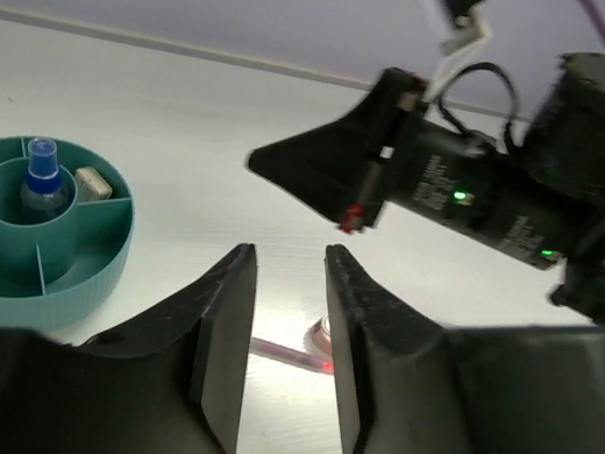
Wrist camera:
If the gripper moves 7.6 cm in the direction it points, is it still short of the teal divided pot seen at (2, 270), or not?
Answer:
yep
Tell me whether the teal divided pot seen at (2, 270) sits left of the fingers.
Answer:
yep
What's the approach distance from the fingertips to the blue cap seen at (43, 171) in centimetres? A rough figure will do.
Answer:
The blue cap seen at (43, 171) is 13 cm ahead.
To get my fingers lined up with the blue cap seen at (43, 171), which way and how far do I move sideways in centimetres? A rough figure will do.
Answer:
17 cm to the left.
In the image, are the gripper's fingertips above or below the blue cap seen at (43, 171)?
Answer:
The gripper's fingertips appear below the blue cap seen at (43, 171) in the image.
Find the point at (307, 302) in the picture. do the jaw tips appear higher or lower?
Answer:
The jaw tips are higher in the picture.
